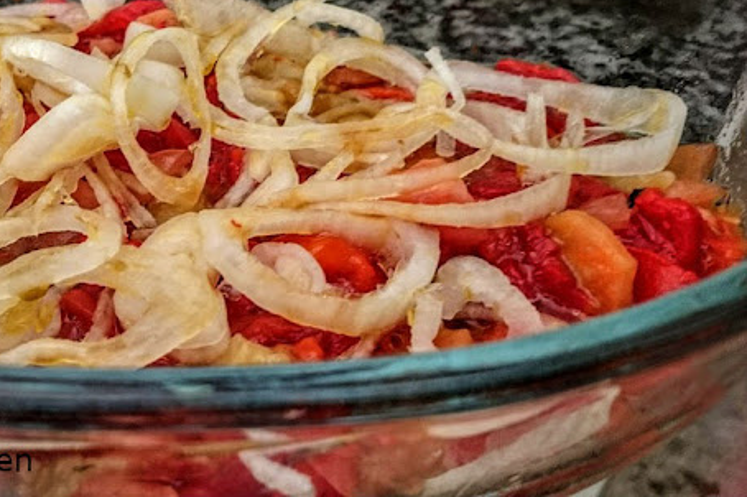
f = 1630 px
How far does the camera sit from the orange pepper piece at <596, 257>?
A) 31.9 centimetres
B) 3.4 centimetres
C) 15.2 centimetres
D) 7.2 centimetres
A)
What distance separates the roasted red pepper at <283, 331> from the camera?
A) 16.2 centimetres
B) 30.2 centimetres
B)
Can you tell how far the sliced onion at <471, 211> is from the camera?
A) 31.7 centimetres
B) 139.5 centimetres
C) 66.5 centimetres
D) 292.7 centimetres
A)
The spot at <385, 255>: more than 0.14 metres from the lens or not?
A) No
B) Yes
B)
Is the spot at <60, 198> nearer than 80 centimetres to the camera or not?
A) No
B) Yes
B)
